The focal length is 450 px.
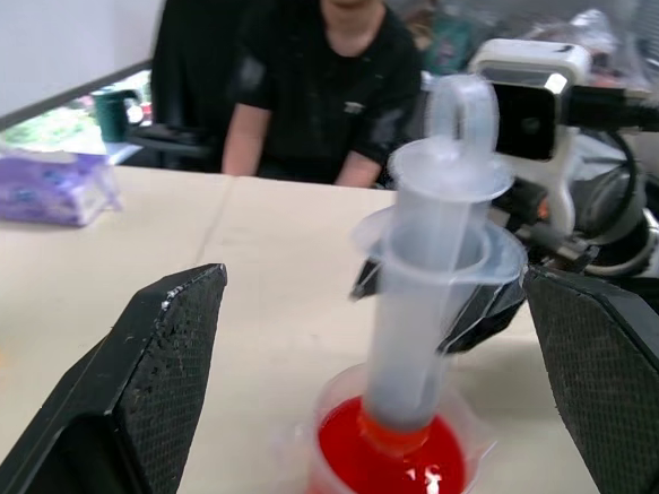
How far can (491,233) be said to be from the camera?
0.524 feet

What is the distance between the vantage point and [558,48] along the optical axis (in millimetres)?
178

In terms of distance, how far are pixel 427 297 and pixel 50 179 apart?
479mm

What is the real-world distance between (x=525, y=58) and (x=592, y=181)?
0.121 meters

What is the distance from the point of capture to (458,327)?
15.9cm

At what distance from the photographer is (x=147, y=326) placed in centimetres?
6.8

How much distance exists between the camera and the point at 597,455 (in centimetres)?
7.4

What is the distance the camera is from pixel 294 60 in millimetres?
883

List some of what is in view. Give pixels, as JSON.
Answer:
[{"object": "red liquid", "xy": [390, 471]}]

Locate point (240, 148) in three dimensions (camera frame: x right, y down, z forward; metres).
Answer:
(-0.186, -0.205, 0.927)

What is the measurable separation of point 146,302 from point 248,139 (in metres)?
0.892

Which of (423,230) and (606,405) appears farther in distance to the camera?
(423,230)

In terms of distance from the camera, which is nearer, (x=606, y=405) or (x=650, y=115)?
(x=606, y=405)

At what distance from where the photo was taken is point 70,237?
1.613 feet

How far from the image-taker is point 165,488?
68mm

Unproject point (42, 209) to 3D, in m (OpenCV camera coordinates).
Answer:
(-0.323, -0.042, 0.496)

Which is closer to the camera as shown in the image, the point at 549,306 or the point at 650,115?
the point at 549,306
